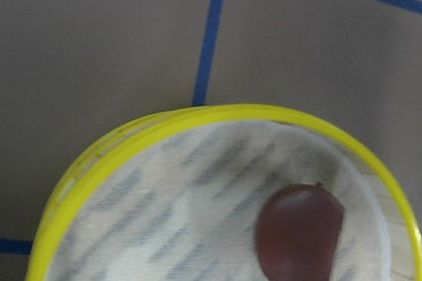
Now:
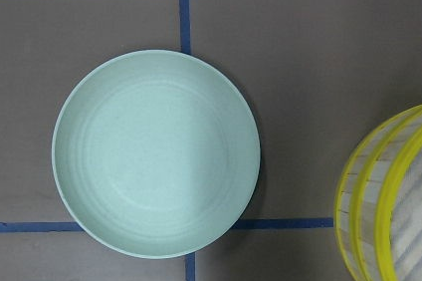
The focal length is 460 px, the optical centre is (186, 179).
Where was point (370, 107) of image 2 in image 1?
[114, 99]
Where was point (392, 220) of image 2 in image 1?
[76, 273]
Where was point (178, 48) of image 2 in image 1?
out of view
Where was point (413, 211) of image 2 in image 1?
[109, 263]
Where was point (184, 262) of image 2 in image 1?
out of view
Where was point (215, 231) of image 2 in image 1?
out of view
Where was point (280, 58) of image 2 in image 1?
out of view
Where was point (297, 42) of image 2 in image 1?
out of view
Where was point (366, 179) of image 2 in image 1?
[53, 205]
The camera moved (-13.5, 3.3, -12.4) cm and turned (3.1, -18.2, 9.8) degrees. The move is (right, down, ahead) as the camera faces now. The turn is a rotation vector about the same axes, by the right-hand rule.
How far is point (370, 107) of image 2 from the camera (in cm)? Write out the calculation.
In image 1: (114, 99)
Lens distortion: small
Without the rotation = (114, 99) rotated by (-3.1, 18.2, -9.8) degrees = (250, 125)
Parallax in x = 250 - 370 = -120 px
Pixels from centre = 250 - 186 = 64 px
Depth = (focal length * move right - pixels from centre * move ahead) / parallax = (460 * (-13.5) - 64 * (-12.4)) / (-120) = (-6210 - (-793.6)) / (-120) = -5416.4 / (-120) = 45.1 cm
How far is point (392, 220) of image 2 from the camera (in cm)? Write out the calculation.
In image 1: (76, 273)
Lens distortion: small
Without the rotation = (76, 273) rotated by (-3.1, 18.2, -9.8) degrees = (243, 302)
Parallax in x = 243 - 392 = -149 px
Pixels from centre = 243 - 186 = 57 px
Depth = (focal length * move right - pixels from centre * move ahead) / parallax = (460 * (-13.5) - 57 * (-12.4)) / (-149) = (-6210 - (-706.8)) / (-149) = -5503.2 / (-149) = 36.9 cm
